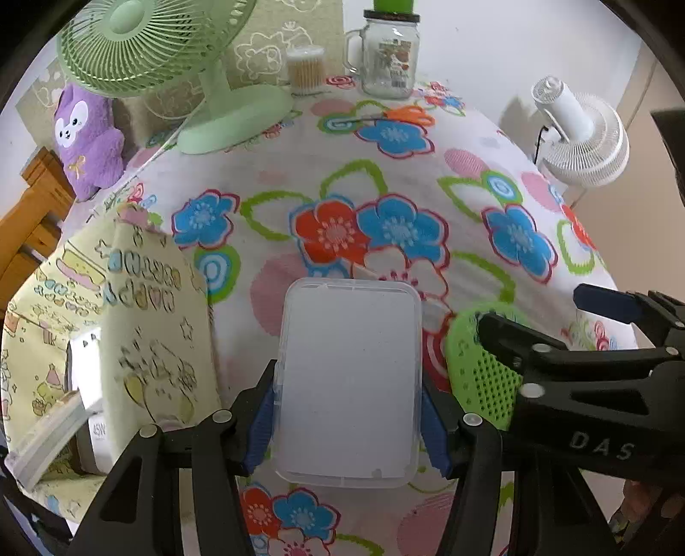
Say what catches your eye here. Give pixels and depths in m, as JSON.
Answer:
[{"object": "box", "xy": [349, 381], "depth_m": 0.095}]

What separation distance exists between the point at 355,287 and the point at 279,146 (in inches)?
8.87

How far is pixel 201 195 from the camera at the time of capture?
0.221 m

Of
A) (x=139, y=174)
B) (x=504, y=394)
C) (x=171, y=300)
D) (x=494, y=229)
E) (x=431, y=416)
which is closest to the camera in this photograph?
(x=431, y=416)

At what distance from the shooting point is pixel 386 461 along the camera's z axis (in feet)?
0.276

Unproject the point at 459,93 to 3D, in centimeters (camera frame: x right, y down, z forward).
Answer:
(26.0, -46.5, 41.8)

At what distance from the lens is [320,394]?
93 millimetres

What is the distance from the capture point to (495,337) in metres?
0.107

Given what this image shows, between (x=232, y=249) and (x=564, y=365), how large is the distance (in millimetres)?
216

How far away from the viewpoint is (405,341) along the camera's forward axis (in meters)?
0.100

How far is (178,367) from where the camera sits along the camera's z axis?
105mm

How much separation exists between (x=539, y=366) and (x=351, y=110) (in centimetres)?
34.2

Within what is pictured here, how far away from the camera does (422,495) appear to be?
12.3 cm

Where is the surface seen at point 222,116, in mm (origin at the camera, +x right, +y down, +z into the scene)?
(-159, -237, 254)

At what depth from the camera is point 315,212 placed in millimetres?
204

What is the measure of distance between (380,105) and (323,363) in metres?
0.343

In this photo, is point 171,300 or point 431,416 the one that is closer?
point 431,416

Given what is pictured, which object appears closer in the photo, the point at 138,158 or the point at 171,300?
the point at 171,300
